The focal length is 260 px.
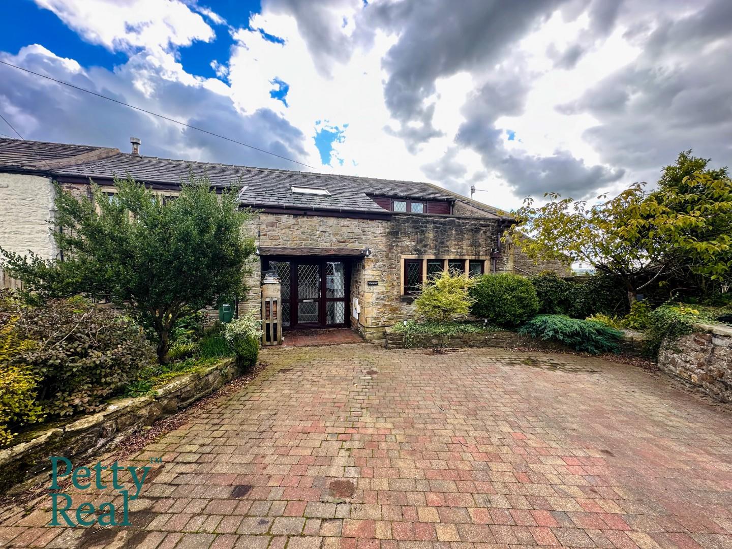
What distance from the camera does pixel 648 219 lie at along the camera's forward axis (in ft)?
21.5

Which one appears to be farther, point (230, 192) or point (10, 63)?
point (10, 63)

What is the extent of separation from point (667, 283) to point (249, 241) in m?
11.5

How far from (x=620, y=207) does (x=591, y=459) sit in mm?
6934

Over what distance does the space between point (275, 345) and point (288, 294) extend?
2.28m

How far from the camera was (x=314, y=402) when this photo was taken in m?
4.20

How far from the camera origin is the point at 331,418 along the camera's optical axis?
3.75 m

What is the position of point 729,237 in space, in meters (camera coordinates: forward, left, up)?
(6.22, -8.65, 0.89)

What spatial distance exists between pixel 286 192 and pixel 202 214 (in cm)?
518

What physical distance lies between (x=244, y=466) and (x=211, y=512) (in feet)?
1.75

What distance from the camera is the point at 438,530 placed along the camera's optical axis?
211cm

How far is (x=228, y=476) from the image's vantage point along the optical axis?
265cm

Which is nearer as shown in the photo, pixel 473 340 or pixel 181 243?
pixel 181 243

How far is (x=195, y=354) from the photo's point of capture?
196 inches

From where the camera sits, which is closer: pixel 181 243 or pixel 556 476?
pixel 556 476

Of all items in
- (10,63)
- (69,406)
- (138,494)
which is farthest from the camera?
(10,63)

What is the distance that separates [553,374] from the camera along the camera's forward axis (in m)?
5.51

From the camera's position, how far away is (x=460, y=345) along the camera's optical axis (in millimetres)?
7414

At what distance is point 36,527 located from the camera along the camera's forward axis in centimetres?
210

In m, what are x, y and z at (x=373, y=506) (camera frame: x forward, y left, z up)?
(2.33, -0.07, -2.07)

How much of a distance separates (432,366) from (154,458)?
194 inches

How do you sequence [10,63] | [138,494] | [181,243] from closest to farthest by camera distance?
[138,494], [181,243], [10,63]

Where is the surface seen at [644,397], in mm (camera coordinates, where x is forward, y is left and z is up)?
(4582, -4880, -2152)
